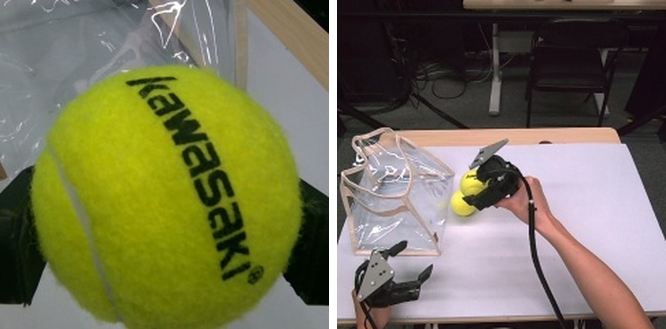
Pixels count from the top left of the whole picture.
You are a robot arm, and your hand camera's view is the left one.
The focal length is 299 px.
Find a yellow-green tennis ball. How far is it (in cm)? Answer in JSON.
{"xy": [167, 199], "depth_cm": 5.3}
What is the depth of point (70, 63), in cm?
31.7
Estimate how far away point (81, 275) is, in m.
0.061
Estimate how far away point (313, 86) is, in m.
0.320
